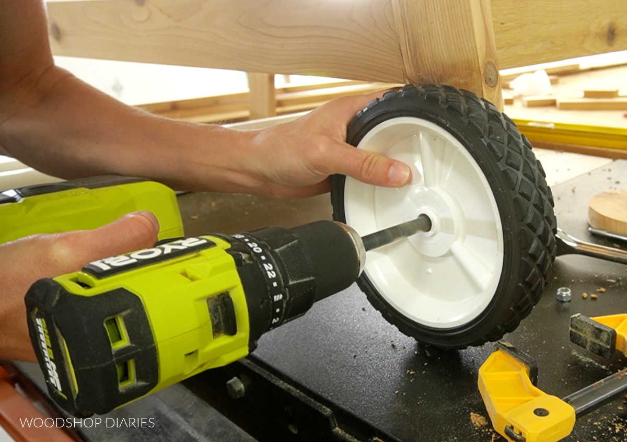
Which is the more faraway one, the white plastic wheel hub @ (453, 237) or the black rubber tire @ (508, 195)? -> the white plastic wheel hub
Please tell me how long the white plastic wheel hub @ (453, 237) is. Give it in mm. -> 172 mm
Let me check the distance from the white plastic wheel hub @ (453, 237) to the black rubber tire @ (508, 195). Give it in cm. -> 9.5 cm
